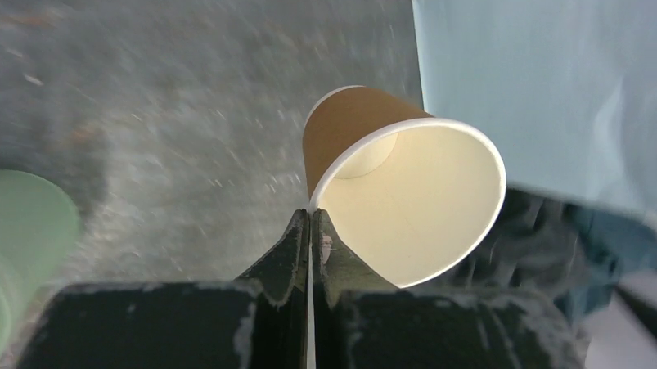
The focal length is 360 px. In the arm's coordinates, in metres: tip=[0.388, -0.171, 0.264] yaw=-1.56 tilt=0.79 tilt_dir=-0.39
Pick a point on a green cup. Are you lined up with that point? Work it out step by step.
Green cup: pixel (22, 222)
Where the gripper would land if lowered straight down: (229, 154)
Error right in the picture ≈ -0.159 m
Error up in the picture ≈ -0.032 m
Picture right, in the arm's axes = (cos(yaw), sin(yaw)) = (cos(-1.56), sin(-1.56)) = (0.011, -1.000)
Picture up, in the arm's axes = (-sin(yaw), cos(yaw)) = (1.000, 0.011)
Move = error right × picture right + error up × picture up = -0.159 × (0.011, -1.000) + (-0.032) × (1.000, 0.011) = (-0.034, 0.159) m
New position = tip + move = (0.388, -0.171) + (-0.034, 0.159) = (0.354, -0.012) m
Distance to move = √((-0.034)² + 0.159²) = 0.163 m
Lined up (within 0.02 m)? 0.163 ≥ 0.02, so no
